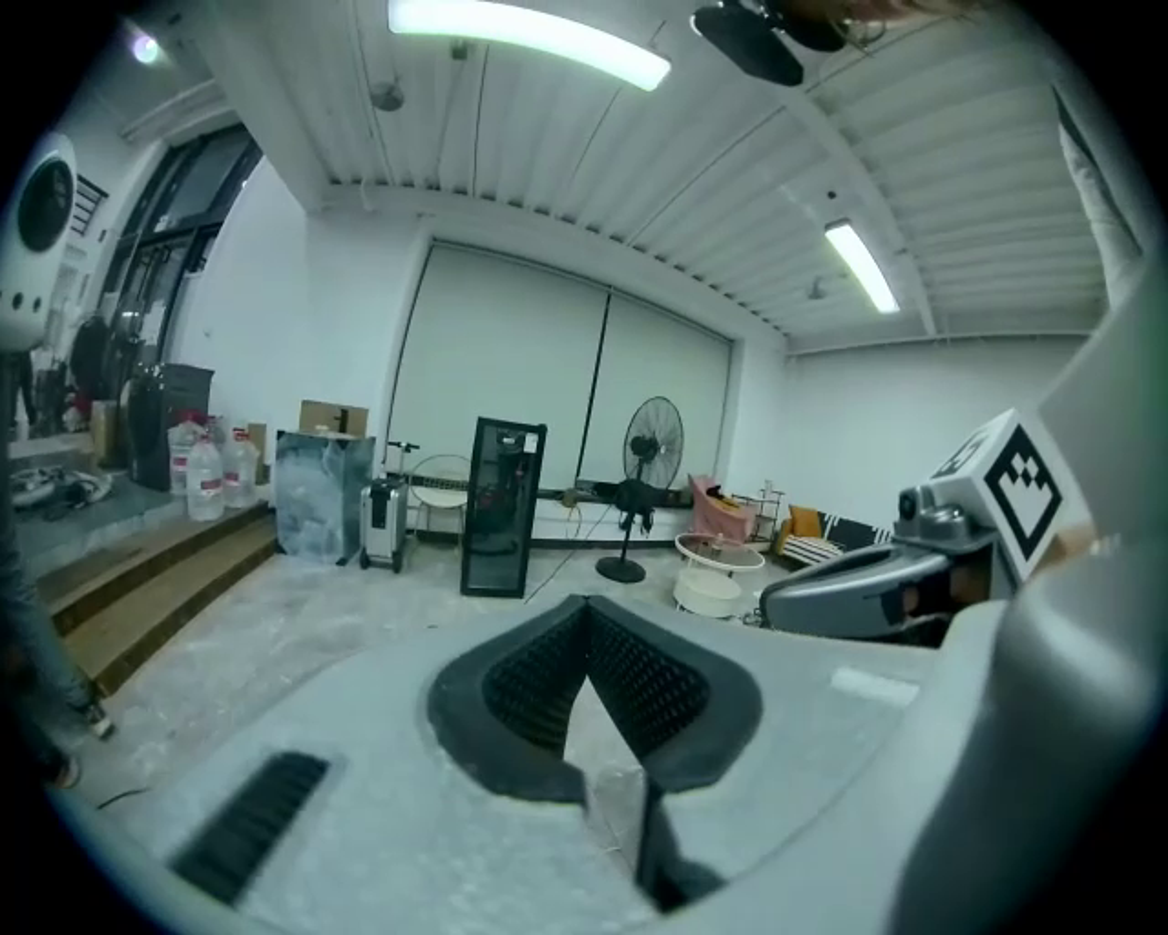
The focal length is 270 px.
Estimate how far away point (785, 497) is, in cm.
327.3
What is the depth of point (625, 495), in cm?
277.3
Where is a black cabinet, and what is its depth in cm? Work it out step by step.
Location: (502, 506)
Endpoints: (467, 504), (534, 513)
Apparent span = √((534 − 467)² + (513 − 504)²) = 68 px
Actual span ≈ 38.9 cm
Distance from the camera = focal length × actual span / apparent span = 270 × 38.9 / 68 = 154.5 cm
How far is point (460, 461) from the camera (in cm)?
234.4
